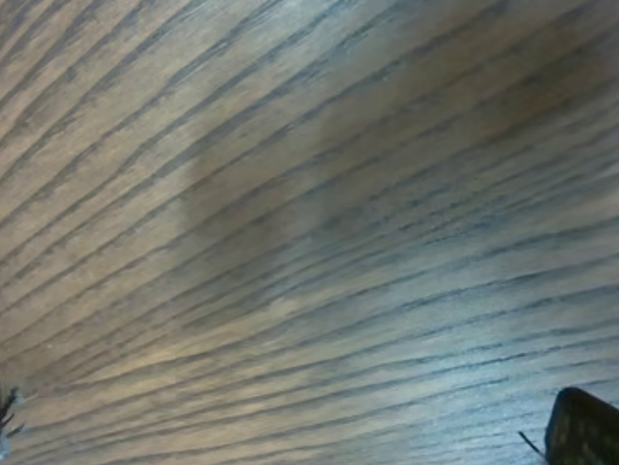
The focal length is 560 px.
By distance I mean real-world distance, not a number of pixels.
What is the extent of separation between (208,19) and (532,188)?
90mm

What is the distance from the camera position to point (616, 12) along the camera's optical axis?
0.119m

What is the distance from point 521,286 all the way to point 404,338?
0.115 feet

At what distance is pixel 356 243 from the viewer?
15.4 cm

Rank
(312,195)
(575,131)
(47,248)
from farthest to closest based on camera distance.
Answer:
(47,248) → (312,195) → (575,131)

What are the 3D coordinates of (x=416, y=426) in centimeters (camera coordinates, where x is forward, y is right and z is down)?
(17.4, 3.2, 5.9)

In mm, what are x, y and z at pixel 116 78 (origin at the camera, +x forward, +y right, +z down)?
(149, -53, -42)

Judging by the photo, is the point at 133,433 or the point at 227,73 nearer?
the point at 227,73

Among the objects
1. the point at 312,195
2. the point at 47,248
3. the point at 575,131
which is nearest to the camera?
the point at 575,131

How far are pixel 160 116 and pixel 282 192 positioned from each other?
40 mm

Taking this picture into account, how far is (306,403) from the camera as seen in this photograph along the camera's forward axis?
0.590 feet

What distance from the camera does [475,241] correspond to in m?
0.146

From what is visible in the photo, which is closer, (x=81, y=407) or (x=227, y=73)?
(x=227, y=73)

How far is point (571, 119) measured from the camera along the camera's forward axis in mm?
130

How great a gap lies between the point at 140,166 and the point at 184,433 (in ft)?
0.321

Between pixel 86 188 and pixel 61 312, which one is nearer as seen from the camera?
pixel 86 188

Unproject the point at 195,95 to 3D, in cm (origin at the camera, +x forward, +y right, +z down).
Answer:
(14.7, -3.1, -3.7)

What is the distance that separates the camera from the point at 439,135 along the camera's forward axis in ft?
0.451

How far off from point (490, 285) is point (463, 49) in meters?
0.061

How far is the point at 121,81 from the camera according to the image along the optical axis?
14.9 cm

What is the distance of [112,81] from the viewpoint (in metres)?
0.150

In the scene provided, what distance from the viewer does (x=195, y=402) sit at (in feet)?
0.624

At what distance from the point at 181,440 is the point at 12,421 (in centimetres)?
7.3
